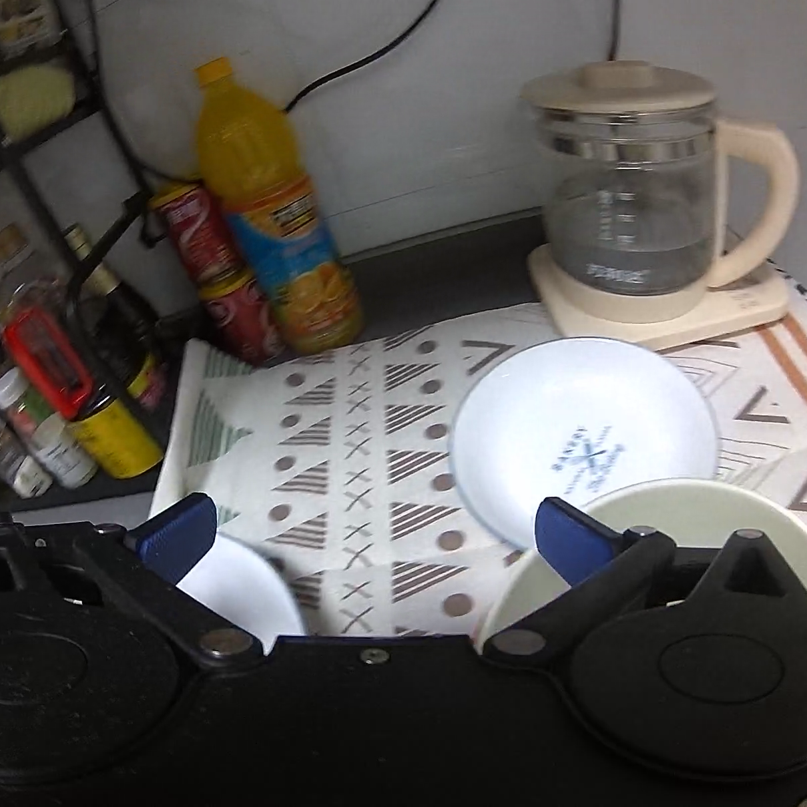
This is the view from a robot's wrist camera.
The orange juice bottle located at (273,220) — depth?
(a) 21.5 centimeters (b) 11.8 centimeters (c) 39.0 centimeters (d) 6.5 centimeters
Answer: (c)
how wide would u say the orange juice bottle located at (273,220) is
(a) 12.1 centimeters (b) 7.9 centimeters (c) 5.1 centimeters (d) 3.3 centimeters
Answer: (b)
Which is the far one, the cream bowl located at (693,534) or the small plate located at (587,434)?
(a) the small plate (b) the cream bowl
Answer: (a)
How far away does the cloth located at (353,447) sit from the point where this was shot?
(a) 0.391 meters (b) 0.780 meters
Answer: (a)
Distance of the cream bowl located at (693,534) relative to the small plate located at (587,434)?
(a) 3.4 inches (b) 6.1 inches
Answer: (b)
